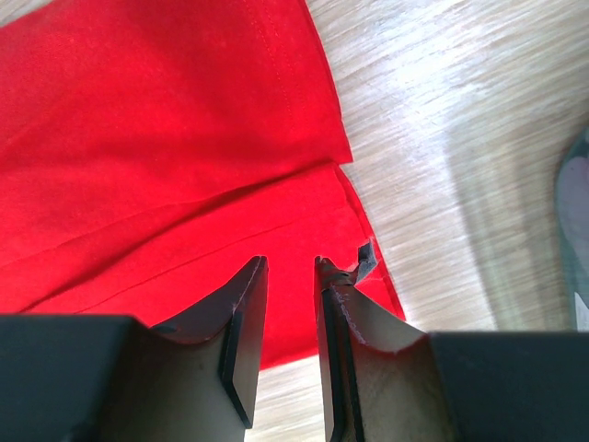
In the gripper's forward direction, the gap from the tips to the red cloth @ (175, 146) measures 64 mm.
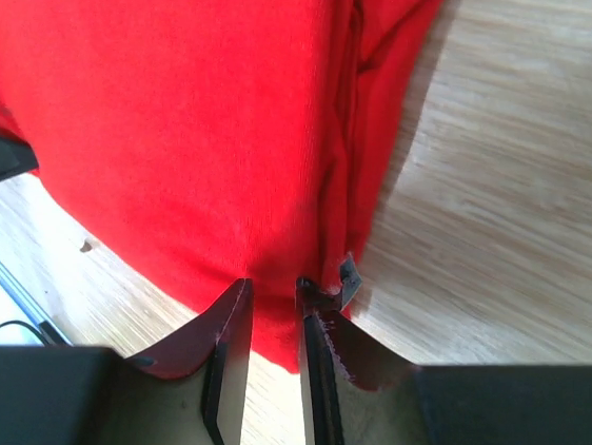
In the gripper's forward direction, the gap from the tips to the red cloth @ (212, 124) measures 34 mm.
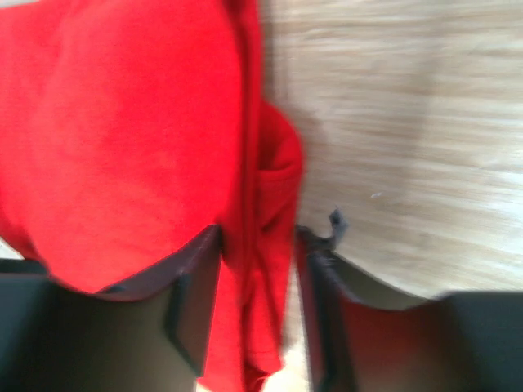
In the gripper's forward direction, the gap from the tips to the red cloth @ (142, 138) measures 40 mm.
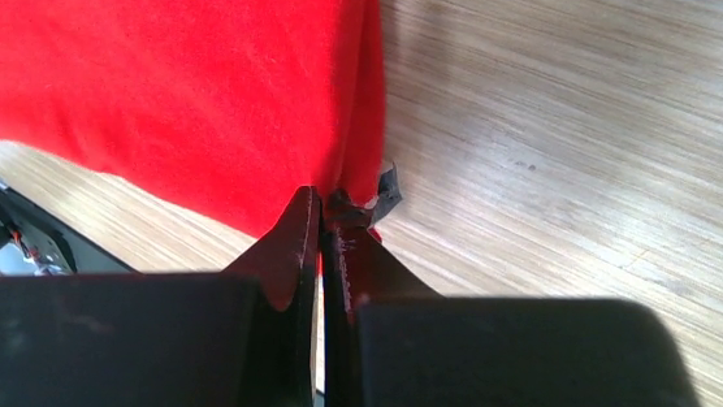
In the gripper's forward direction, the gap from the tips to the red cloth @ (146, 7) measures 53 mm.
